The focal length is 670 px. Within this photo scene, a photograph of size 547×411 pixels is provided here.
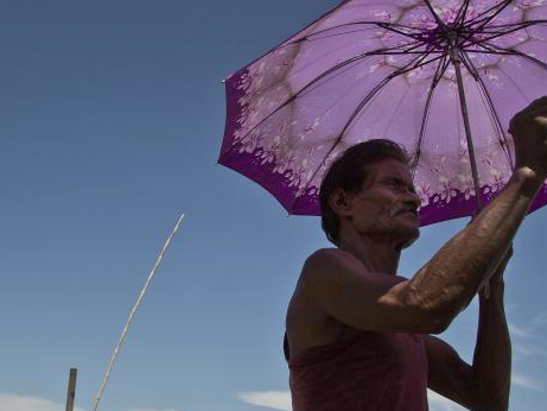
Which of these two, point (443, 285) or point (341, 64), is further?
point (341, 64)

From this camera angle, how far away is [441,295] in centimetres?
117

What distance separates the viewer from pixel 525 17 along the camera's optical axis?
8.07ft

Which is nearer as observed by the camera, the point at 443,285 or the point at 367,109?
the point at 443,285

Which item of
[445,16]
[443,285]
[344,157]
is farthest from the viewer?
[445,16]

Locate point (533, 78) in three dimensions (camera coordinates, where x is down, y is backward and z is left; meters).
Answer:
(-0.43, -2.50, -0.89)

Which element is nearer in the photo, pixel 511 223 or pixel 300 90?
pixel 511 223

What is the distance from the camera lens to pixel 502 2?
2460 mm

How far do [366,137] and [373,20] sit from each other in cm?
40

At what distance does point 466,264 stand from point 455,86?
1.52m

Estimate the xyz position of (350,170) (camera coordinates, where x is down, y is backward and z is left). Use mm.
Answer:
(-85, -1753, -192)

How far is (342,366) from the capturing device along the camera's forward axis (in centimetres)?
140

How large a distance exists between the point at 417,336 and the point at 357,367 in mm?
259

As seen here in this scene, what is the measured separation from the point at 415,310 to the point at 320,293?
0.25 m

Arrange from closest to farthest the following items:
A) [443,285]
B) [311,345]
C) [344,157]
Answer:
[443,285]
[311,345]
[344,157]

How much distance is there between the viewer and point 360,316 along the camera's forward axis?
128 centimetres

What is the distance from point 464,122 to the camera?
7.89 ft

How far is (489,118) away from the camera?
8.27ft

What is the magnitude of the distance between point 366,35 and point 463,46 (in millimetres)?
346

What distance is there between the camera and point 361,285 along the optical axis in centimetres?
129

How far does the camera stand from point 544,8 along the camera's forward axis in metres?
2.43

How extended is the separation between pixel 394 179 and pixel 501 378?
0.56 metres

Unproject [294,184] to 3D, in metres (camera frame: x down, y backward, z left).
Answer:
(-0.07, -2.61, -0.08)
